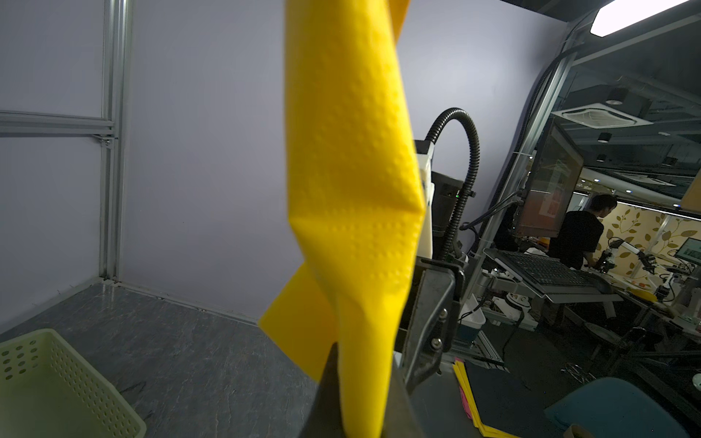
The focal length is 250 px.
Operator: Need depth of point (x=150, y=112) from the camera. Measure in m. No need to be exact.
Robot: 0.63 metres
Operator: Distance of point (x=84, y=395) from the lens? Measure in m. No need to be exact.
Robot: 0.41 metres
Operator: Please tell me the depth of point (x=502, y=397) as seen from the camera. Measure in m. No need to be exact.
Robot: 0.70 metres
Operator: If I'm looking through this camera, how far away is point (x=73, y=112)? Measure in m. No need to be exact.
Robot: 0.54 metres
